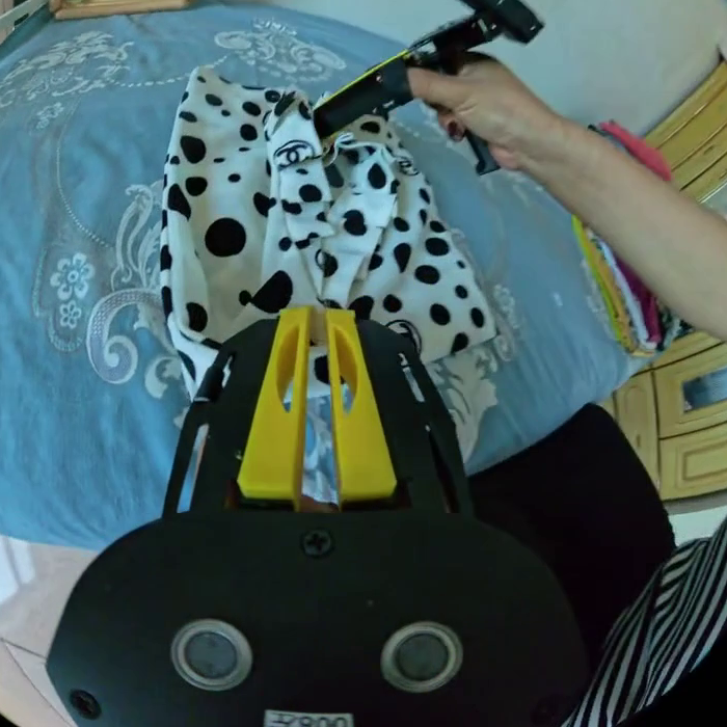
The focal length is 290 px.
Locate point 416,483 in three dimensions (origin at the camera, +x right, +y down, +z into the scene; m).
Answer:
(0.014, 0.030, 0.069)

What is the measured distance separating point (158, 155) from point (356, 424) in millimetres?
314

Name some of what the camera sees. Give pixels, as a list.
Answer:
- blue bed cover (2, 231)

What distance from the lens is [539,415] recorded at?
34.7cm

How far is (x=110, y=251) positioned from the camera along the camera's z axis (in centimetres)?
15.9

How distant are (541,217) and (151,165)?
0.705m

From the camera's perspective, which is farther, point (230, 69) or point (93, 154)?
point (230, 69)

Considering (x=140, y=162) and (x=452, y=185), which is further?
(x=452, y=185)

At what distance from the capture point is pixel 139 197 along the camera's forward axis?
177mm

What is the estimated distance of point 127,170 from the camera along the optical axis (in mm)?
172

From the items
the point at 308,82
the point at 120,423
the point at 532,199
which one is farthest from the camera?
the point at 532,199

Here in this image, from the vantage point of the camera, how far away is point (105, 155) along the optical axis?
0.160 metres

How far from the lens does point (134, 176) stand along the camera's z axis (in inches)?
6.91

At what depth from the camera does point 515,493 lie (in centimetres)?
29.7

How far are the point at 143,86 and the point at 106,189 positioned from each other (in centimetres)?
20.5

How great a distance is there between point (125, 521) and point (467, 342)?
1.036 feet

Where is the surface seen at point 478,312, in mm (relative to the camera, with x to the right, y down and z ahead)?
(118, -49, 283)

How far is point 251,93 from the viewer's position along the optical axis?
21.5 cm
